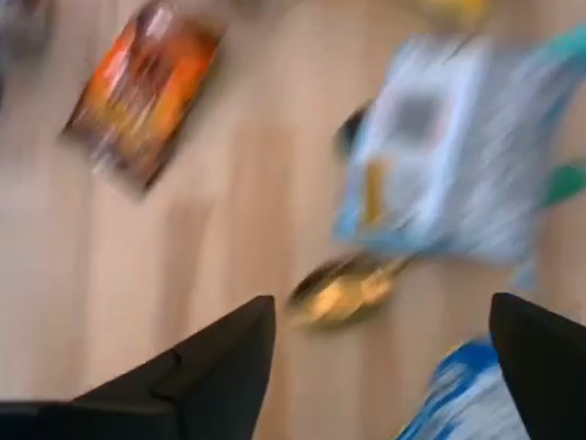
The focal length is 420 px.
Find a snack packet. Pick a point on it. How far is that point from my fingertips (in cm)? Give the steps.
Where the fingertips would meet: at (384, 310), depth ≈ 11.0 cm
Snack packet: at (144, 83), depth ≈ 26.7 cm
Ahead = object depth - fingertip depth = 26.7 - 11.0 = 15.7 cm
Right of the fingertips ≈ -13.9 cm
Down from the fingertips ≈ -11.7 cm
Total distance = √(ahead² + right² + down²) = √(15.7² + (-13.9)² + (-11.7)²) = 24.0 cm
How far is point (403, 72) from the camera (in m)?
0.232
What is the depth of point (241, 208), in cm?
27.4
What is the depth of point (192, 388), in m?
0.062
